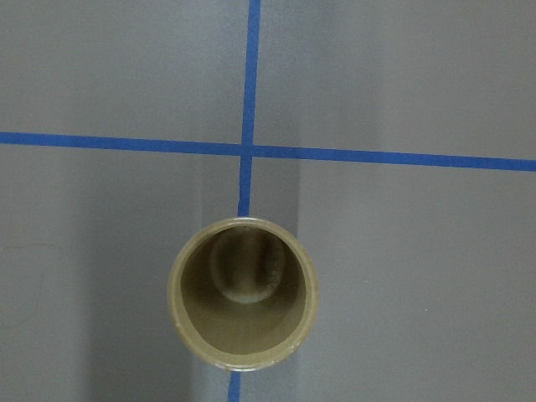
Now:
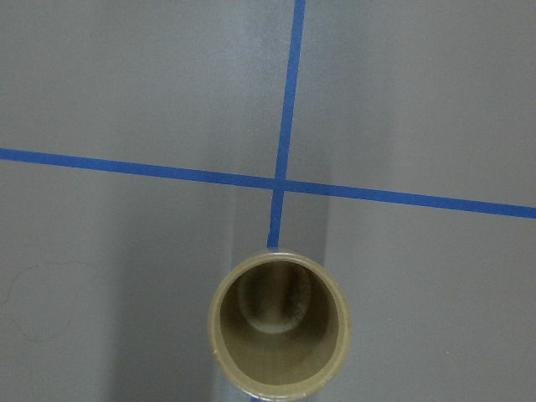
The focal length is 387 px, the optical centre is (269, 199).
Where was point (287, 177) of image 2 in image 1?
[254, 143]
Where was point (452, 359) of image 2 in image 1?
[431, 316]
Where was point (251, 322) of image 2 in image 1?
[226, 293]
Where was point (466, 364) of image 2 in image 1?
[445, 320]
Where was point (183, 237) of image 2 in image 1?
[150, 211]
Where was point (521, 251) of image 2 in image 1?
[496, 204]
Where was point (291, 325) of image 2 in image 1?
[266, 293]
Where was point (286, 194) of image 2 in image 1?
[255, 160]
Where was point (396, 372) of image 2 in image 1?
[375, 332]
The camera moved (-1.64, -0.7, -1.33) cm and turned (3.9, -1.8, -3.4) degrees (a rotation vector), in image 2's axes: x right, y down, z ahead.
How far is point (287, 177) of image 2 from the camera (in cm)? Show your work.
In image 1: (254, 143)
Lens distortion: small
Without the rotation = (254, 143) rotated by (-3.9, 1.8, 3.4) degrees = (269, 169)
Parallax in x = 269 - 287 = -18 px
Pixels from centre = 269 - 269 = 0 px
Depth = (focal length * move right - pixels from centre * move ahead) / parallax = (387 * (-1.64) - 0 * (-1.33)) / (-18) = (-634.68 - 0) / (-18) = -634.68 / (-18) = 35.3 cm
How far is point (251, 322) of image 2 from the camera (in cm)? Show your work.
In image 1: (226, 293)
Lens distortion: small
Without the rotation = (226, 293) rotated by (-3.9, 1.8, 3.4) degrees = (231, 319)
Parallax in x = 231 - 251 = -20 px
Pixels from centre = 231 - 269 = -38 px
Depth = (focal length * move right - pixels from centre * move ahead) / parallax = (387 * (-1.64) - (-38) * (-1.33)) / (-20) = (-634.68 - 50.54) / (-20) = -685.22 / (-20) = 34.3 cm
